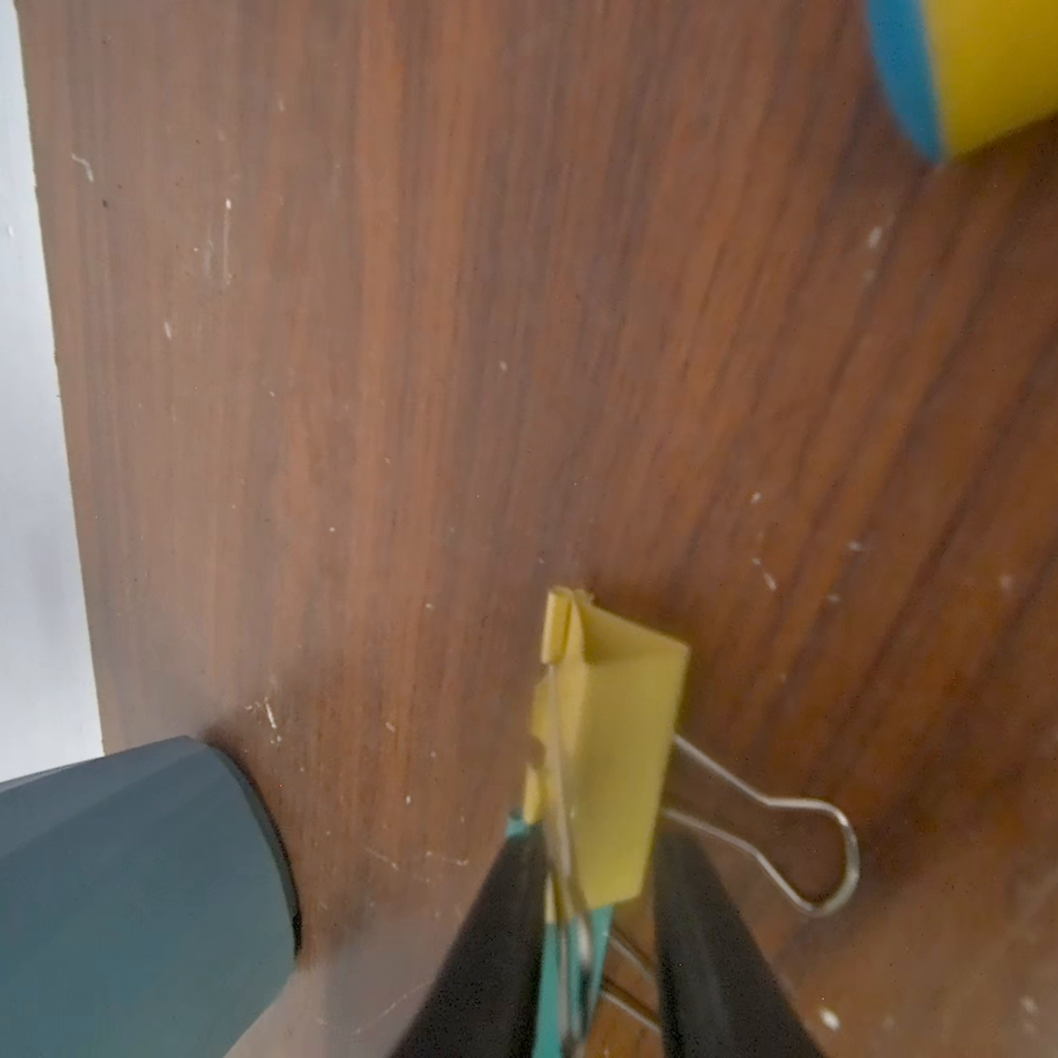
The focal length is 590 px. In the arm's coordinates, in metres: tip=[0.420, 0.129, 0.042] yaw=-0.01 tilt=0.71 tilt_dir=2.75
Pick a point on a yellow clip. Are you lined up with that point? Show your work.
Yellow clip: at (604, 751)
Spot straight below the gripper: (578, 872)
Offset right in the image ≈ 0.000 m
Offset up in the image ≈ 0.016 m
Image right, in the arm's axes = (cos(yaw), sin(yaw)) = (cos(-0.01), sin(-0.01)) = (1.000, -0.010)
Image up, in the arm's axes = (-sin(yaw), cos(yaw)) = (0.010, 1.000)
Move = offset right × image right + offset up × image up = 0.000 × (1.000, -0.010) + 0.016 × (0.010, 1.000) = (0.000, 0.016) m
Target = tip + move = (0.420, 0.129) + (0.000, 0.016) = (0.420, 0.145) m
Length of the move = √(0.000² + 0.016²) = 0.016 m
Lined up (within 0.02 m)? 0.016 < 0.02, so yes
